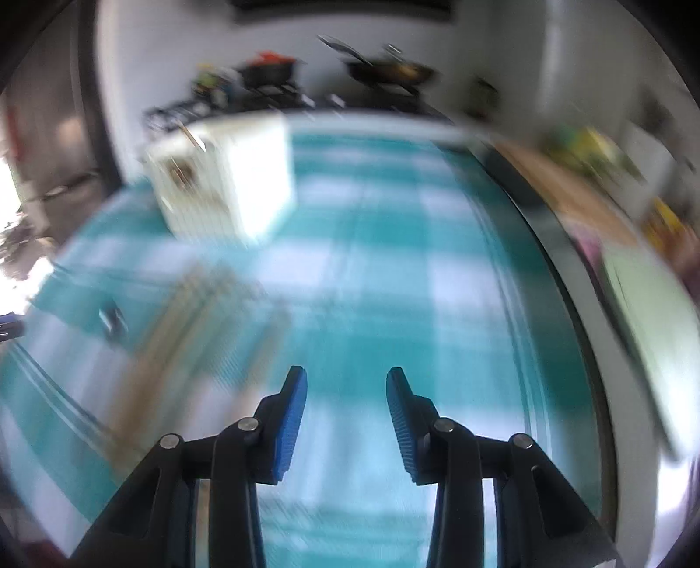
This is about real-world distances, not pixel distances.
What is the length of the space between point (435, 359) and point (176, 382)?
21.1 centimetres

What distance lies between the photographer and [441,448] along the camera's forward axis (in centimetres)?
6.9

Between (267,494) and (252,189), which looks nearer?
(267,494)

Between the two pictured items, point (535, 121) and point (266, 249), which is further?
point (535, 121)

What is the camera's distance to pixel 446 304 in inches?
9.40

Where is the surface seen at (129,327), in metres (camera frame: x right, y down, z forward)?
(-0.224, 0.026, 0.212)

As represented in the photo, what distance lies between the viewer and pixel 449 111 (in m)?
0.758

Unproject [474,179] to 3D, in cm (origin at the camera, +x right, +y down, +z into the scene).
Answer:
(25.2, -23.8, 43.9)

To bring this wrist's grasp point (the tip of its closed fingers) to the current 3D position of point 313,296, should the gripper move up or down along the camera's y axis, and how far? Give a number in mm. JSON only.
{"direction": "up", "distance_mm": 42}

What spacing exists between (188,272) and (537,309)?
384 mm

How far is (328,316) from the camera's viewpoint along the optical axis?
9.03 inches

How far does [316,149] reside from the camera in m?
0.505

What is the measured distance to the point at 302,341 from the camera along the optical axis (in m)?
0.213

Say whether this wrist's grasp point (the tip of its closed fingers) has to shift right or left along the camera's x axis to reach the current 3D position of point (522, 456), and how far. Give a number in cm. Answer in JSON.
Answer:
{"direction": "right", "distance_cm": 5.1}

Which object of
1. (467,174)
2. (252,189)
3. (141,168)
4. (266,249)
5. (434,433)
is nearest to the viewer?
(434,433)

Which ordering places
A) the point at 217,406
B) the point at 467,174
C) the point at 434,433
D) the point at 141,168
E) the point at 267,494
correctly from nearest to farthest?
1. the point at 434,433
2. the point at 267,494
3. the point at 217,406
4. the point at 467,174
5. the point at 141,168

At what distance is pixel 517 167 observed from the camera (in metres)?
0.347

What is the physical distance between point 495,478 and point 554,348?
0.702 ft

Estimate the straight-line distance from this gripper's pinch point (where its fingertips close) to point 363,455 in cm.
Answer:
7.0

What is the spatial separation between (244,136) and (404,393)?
0.252 m

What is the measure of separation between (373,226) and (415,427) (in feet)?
0.893

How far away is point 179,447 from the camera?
0.061m

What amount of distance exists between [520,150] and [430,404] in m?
0.572

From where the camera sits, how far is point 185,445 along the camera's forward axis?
0.217ft

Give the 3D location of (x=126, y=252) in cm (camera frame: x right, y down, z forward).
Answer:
(-31.9, -7.2, 29.1)

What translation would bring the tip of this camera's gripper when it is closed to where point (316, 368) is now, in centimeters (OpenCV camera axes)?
(-2.3, 1.4, 6.8)
